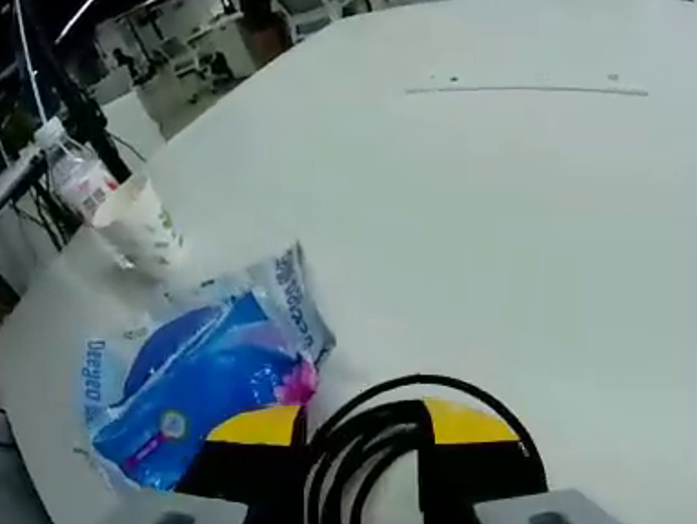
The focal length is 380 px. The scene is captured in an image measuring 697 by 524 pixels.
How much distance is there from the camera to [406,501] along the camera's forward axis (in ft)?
0.481

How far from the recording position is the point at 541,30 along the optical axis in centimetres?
48.2

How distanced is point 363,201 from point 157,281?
20.2cm

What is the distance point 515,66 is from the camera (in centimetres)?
40.1

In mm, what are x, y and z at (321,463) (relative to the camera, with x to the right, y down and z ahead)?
(-13, 97, 167)

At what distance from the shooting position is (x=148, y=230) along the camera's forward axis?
288 millimetres

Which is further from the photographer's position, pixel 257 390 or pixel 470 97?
pixel 470 97

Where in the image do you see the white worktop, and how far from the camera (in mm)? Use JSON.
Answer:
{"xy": [625, 230], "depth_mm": 199}

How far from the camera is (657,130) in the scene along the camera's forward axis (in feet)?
0.803

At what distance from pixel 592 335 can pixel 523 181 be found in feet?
0.449

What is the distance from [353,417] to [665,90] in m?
0.438

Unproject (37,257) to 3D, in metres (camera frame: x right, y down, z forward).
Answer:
(-1.293, 0.008, 1.214)

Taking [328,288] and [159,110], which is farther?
[159,110]

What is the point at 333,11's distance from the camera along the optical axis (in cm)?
244.2

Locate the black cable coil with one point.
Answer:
[406, 508]

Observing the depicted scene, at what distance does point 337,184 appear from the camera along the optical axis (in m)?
0.336

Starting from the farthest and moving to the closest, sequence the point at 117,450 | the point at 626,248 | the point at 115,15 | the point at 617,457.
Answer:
the point at 115,15 → the point at 626,248 → the point at 117,450 → the point at 617,457

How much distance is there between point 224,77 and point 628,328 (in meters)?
4.578

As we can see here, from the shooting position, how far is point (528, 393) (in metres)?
0.161
